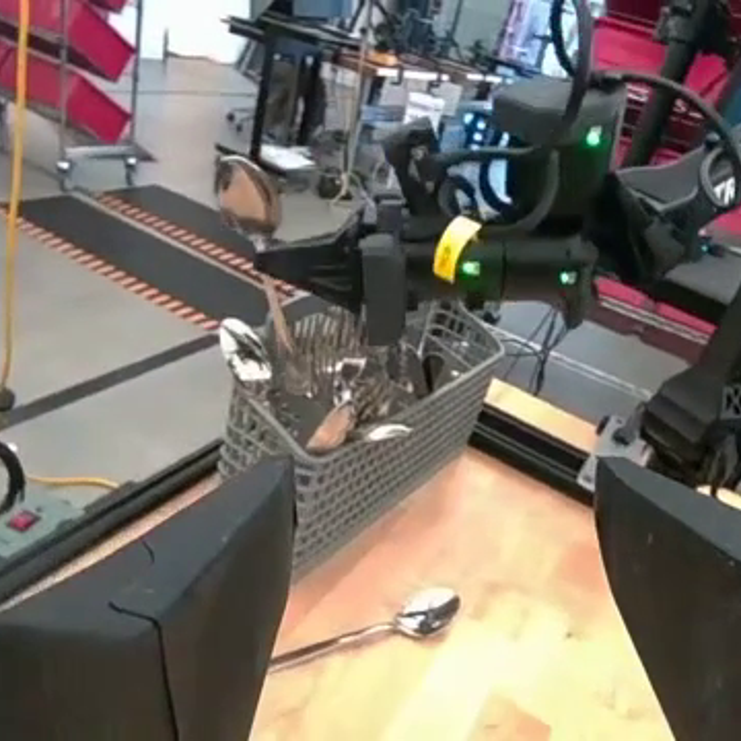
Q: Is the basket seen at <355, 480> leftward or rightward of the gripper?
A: Left.
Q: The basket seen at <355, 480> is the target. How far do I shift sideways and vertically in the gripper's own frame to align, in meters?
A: 0.040 m left, then 0.202 m down.
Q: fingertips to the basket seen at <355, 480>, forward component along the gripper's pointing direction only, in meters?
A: 0.373 m.
